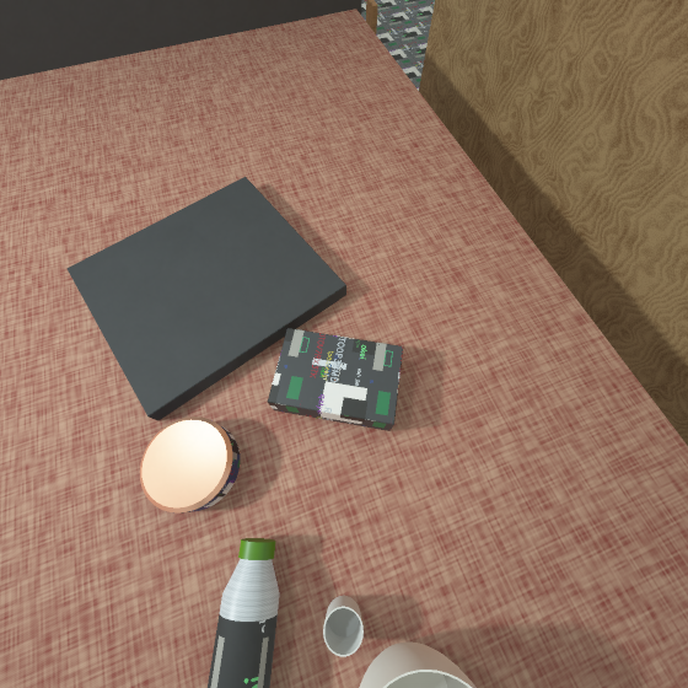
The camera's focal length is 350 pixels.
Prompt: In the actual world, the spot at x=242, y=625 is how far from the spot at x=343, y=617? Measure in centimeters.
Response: 8.7 centimetres

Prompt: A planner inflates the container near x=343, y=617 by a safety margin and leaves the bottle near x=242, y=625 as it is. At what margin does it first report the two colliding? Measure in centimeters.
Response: 3.9 centimetres

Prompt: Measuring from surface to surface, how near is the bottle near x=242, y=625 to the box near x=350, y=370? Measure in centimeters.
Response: 11.6 centimetres

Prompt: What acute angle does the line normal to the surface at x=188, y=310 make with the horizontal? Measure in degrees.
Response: 90 degrees

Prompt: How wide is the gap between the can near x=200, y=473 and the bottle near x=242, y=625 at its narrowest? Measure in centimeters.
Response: 4.3 centimetres

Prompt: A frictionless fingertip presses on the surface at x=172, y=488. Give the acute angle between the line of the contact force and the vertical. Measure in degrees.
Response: 0 degrees

